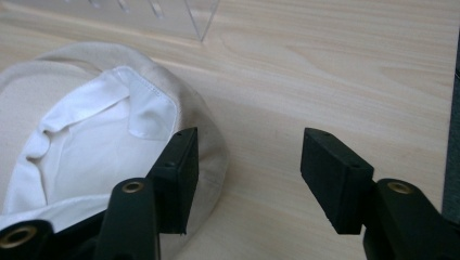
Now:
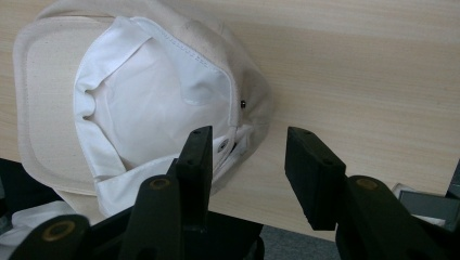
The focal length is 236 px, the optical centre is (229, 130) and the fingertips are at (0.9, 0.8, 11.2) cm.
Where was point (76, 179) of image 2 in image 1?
out of view
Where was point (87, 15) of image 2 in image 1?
[78, 65]
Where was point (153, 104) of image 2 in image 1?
[110, 157]
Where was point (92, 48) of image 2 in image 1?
[71, 94]
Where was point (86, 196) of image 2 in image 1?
out of view
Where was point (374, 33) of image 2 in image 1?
[332, 123]
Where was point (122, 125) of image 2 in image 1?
[66, 173]
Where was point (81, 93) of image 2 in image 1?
[39, 133]
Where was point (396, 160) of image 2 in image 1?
out of view
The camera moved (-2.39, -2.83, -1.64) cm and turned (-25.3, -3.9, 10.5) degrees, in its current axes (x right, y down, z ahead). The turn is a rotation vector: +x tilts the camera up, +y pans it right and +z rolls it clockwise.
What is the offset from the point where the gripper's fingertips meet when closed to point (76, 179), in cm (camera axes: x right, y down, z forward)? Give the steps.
In image 1: out of view, so can't triangulate
Estimated depth: about 25.6 cm
Right of the camera = (x - centre x) * depth / focal length = (76 - 229) * 25.6 / 236 = -16.6 cm
Down from the camera = (y - centre y) * depth / focal length = (179 - 130) * 25.6 / 236 = 5.3 cm
Offset = (right, down, depth) - fingertips = (-16.6, 5.3, 25.6) - (0.9, 0.8, 11.2) = (-17.5, 4.5, 14.4) cm
Would closing now pinch that exact spot? no
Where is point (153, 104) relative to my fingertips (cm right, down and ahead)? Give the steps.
In image 1: (110, 157)
Lens distortion: small
Corrected for the turn = (110, 157) rotated by (25.3, 3.9, -10.5) degrees = (124, 72)
Disparity in y = 72 - 104 = -32 px
Pixels from centre = 72 - 130 = -58 px
Depth = (focal length * move down - pixels from centre * move ahead) / disparity = (236 * (-2.83) - (-58) * (-1.64)) / (-32) = (-667.88 - 95.12) / (-32) = -763 / (-32) = 23.8 cm
Right of the camera = (x - centre x) * depth / focal length = (153 - 229) * 23.8 / 236 = -7.7 cm
Down from the camera = (y - centre y) * depth / focal length = (104 - 130) * 23.8 / 236 = -2.6 cm
Offset = (right, down, depth) - fingertips = (-7.7, -2.6, 23.8) - (0.9, 0.8, 11.2) = (-8.6, -3.4, 12.6) cm
Would closing now pinch that exact spot? no
